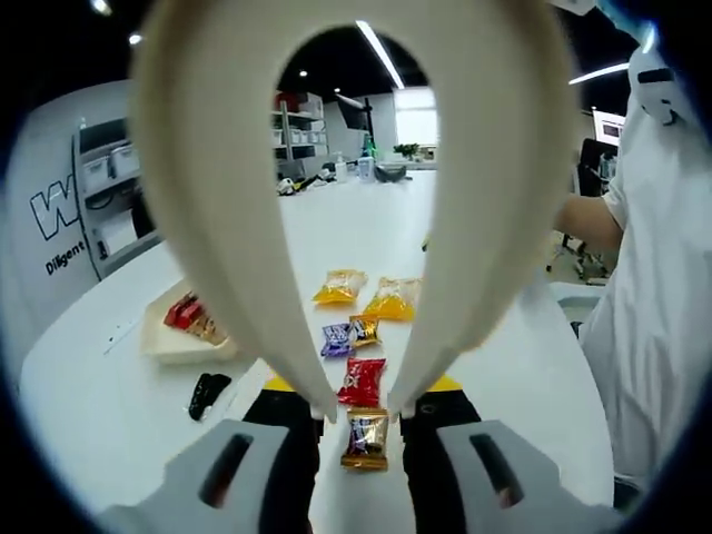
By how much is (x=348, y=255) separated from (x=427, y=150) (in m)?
3.630

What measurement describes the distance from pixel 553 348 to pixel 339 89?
5339 mm

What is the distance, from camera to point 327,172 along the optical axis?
4.757ft

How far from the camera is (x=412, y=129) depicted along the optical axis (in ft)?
13.295

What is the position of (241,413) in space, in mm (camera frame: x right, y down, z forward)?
(-90, 112, 136)

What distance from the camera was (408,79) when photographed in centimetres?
373.0

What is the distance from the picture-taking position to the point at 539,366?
140 millimetres

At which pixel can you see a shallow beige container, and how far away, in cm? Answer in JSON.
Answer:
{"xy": [178, 335], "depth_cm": 20.5}

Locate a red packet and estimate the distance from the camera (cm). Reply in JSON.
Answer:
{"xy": [363, 381], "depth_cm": 15.1}

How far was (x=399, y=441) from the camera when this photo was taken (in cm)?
11.5

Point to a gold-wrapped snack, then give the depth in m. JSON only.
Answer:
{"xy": [365, 437], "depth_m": 0.115}

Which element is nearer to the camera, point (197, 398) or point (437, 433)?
point (437, 433)

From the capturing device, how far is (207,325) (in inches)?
8.26

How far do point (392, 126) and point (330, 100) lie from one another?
1389 millimetres

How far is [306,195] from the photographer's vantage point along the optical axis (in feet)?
3.352

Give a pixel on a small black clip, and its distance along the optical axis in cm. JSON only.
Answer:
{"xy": [207, 392], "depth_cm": 14.1}

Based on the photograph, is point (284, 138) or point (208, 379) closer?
point (208, 379)

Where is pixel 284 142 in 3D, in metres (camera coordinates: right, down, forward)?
(-1.154, -1.840, 3.047)

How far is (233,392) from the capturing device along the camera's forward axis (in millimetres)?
152

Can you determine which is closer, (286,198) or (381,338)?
(381,338)

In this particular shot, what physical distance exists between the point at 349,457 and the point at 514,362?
0.146 metres
